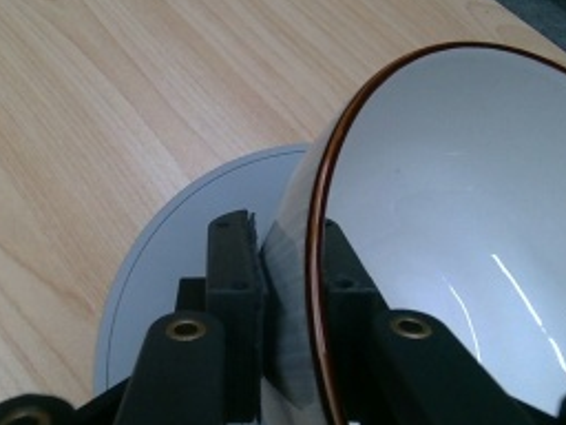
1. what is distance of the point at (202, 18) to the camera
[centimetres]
Approximately 21.6 centimetres.
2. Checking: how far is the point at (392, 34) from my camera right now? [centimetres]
Somewhere near 23.4 centimetres.
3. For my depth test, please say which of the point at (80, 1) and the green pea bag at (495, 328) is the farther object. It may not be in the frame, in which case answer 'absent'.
absent
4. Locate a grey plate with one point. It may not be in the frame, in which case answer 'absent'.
(189, 240)
